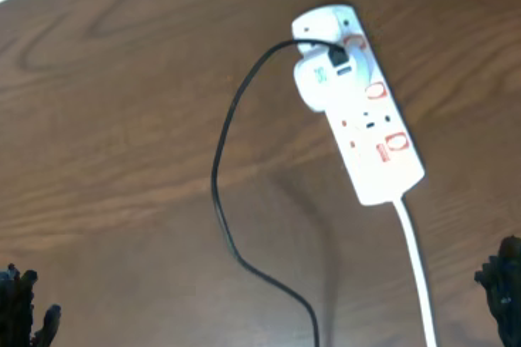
the white plug at (342,86) left/right of gripper = Right
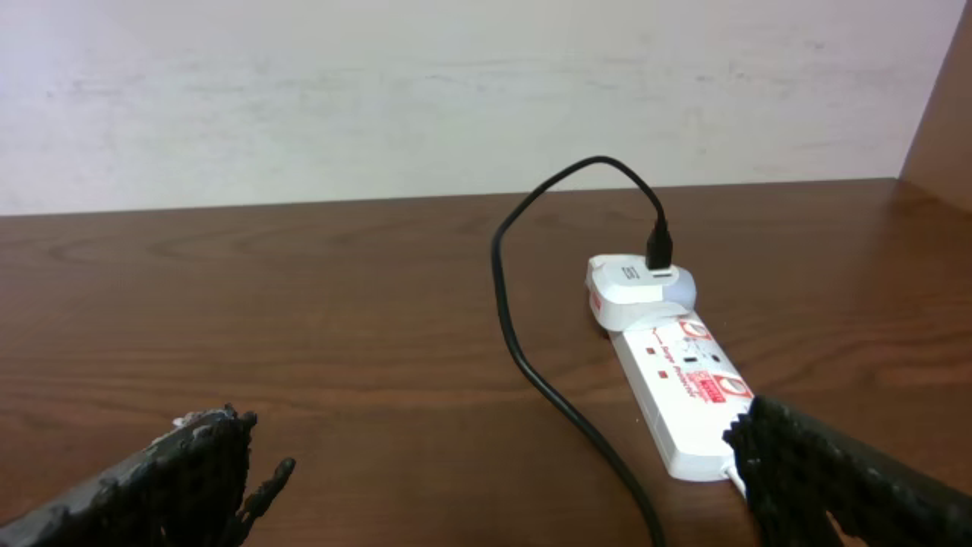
the white plug at (693,394) left/right of gripper = Right
